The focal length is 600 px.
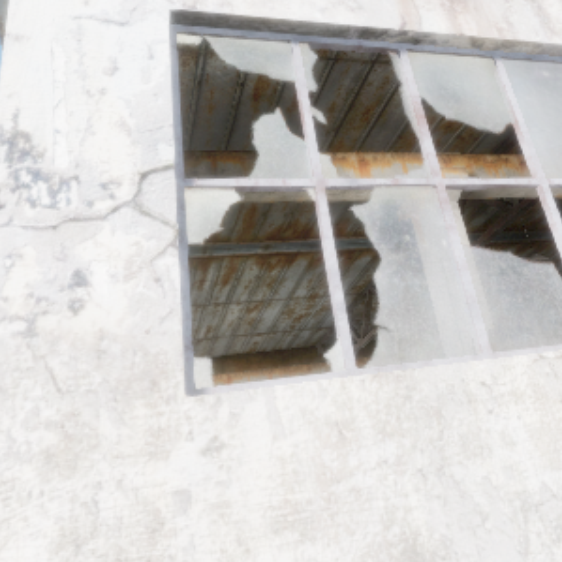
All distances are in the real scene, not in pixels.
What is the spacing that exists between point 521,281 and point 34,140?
18.3 meters

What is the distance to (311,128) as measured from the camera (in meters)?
4.17

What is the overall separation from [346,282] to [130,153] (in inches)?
538

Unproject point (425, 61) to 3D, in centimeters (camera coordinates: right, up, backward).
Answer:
(202, 308, -787)

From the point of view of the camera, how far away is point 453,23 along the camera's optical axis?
15.3 feet

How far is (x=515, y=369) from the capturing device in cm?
367

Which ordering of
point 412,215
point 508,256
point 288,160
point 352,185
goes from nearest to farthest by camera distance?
1. point 352,185
2. point 288,160
3. point 412,215
4. point 508,256

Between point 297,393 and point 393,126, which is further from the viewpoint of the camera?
point 393,126

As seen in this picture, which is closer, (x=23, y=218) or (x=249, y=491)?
(x=249, y=491)

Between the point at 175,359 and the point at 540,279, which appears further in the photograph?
the point at 540,279

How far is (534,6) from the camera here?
5.00 meters

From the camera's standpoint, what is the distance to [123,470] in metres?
3.09

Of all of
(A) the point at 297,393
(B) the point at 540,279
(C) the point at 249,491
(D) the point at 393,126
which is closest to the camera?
(C) the point at 249,491

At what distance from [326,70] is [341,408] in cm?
574

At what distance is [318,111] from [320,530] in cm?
681

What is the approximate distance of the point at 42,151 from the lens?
3540mm

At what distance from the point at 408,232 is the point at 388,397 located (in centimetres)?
1118

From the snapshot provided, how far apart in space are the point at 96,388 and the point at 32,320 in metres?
0.47

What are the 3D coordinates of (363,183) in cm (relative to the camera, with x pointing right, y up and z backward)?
(58, 69, -410)

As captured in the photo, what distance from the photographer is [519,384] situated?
3.64m

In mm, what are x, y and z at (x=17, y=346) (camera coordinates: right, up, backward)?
(-1250, -279, -3175)

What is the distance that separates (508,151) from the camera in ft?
34.3

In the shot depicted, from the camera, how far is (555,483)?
3.47 meters
